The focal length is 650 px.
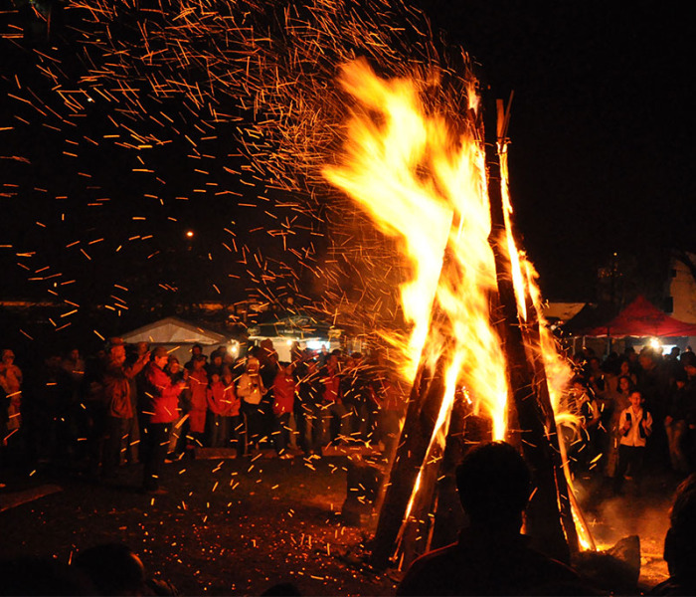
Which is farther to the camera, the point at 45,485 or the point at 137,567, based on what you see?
the point at 45,485

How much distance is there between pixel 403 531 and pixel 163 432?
4074 millimetres

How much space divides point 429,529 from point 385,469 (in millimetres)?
1417

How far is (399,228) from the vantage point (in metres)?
7.08

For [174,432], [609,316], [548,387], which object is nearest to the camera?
[548,387]

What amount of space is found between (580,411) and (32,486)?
8.68 m

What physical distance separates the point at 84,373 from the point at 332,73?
21.2ft

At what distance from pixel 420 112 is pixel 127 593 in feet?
18.9

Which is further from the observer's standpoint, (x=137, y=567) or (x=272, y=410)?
(x=272, y=410)

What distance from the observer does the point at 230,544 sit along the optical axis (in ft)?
21.9

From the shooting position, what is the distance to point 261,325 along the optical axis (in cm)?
1873

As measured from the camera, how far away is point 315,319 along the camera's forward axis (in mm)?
19641

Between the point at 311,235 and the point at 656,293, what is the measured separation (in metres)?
28.7

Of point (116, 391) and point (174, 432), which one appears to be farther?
point (174, 432)

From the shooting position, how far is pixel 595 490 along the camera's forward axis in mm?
9625

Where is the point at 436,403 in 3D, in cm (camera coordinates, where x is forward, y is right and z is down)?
(628, 86, 101)

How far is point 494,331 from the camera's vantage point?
6.00 m

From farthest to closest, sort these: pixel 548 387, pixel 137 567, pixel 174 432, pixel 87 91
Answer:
1. pixel 87 91
2. pixel 174 432
3. pixel 548 387
4. pixel 137 567

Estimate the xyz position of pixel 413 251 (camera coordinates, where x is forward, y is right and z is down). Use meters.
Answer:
(7.00, 0.70, -0.51)

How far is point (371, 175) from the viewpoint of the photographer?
287 inches

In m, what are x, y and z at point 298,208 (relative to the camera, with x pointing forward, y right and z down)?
(25.52, -1.93, -3.53)

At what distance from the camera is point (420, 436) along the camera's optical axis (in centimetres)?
630

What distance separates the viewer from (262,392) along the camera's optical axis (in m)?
11.7
